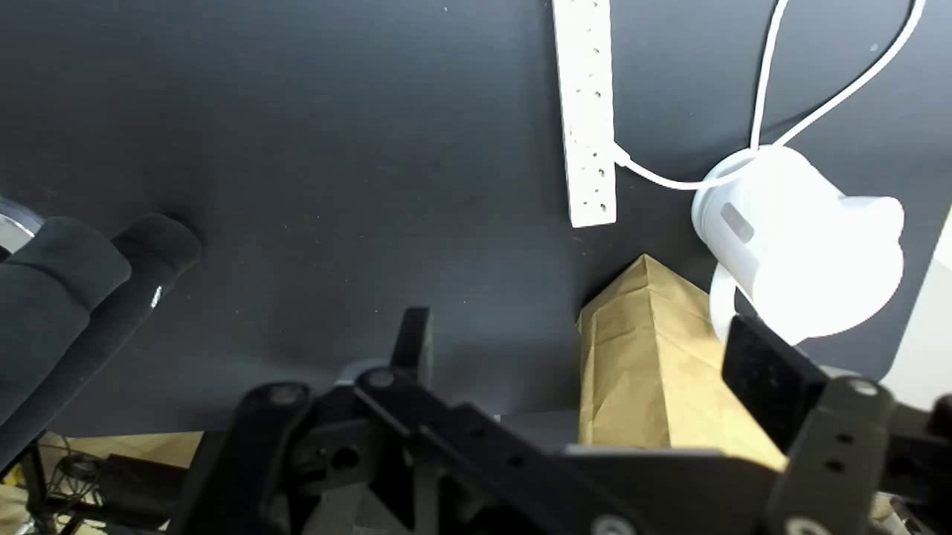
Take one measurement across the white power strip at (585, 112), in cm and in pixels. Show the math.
Actual size ≈ 5.2 cm
Endpoints: (562, 113), (613, 112)
Size in the image = √((613 − 562)² + (113 − 112)²) = 51 px
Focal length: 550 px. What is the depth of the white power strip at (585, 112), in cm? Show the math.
Depth = focal length × actual size ÷ size in the image = 550 × 5.2 ÷ 51 = 56.1 cm
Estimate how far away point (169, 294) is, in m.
0.731
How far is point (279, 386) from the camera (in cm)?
10.7
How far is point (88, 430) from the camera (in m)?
0.876
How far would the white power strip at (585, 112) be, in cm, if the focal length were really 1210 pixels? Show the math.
Depth = focal length × actual size ÷ size in the image = 1210 × 5.2 ÷ 51 = 123.4 cm
